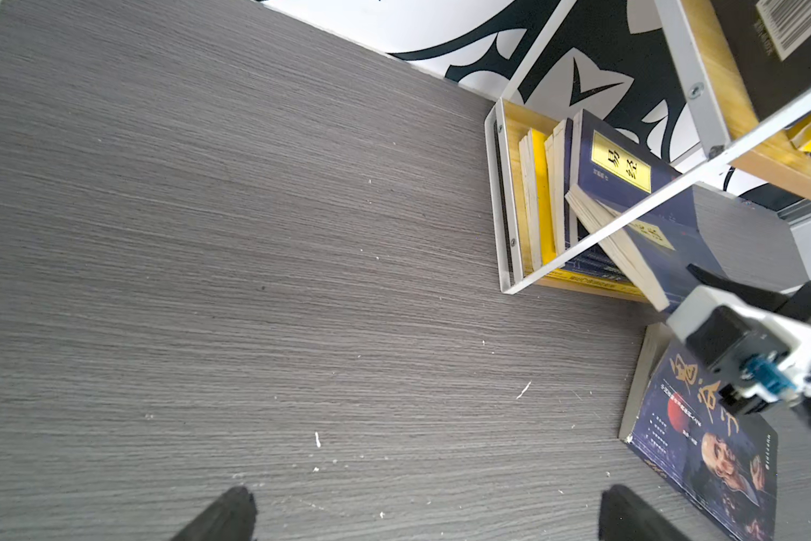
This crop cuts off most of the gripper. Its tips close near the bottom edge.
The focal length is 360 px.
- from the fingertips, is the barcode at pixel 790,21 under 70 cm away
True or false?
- true
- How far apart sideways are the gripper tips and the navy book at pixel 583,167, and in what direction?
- right: 14.7 cm
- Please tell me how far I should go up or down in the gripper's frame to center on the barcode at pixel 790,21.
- up: 12.7 cm
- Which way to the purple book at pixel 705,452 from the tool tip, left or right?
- right
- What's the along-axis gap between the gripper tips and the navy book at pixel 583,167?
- 28.1 cm
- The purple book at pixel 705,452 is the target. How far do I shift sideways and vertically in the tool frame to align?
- right: 30.4 cm; down: 22.0 cm
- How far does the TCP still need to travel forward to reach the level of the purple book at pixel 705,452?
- 21.3 cm
